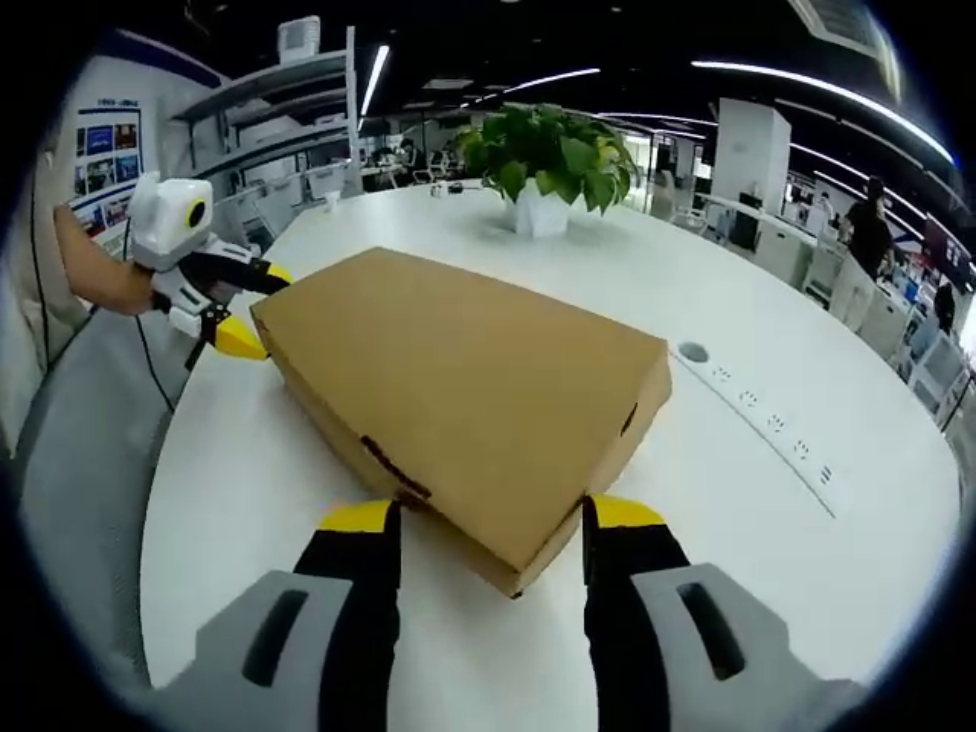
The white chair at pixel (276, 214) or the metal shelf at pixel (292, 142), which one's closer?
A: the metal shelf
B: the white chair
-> B
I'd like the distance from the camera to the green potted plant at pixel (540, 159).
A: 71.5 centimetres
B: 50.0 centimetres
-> B
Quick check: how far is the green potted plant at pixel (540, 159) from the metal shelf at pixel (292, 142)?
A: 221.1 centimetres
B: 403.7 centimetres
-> A
